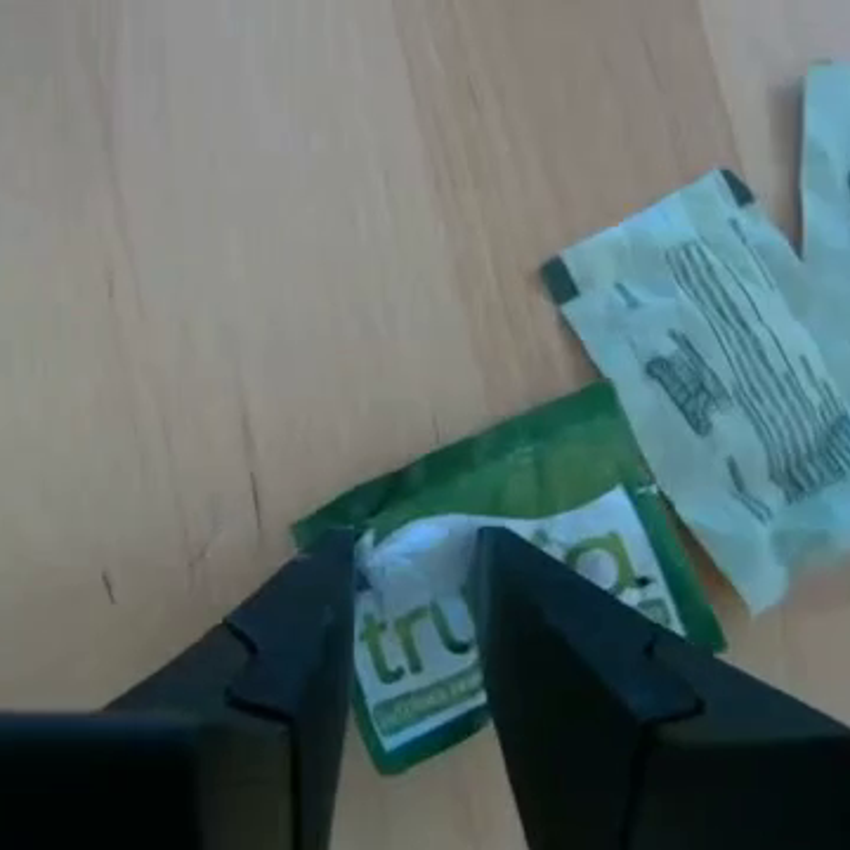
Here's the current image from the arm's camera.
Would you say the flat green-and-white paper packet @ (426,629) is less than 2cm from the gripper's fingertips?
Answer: yes
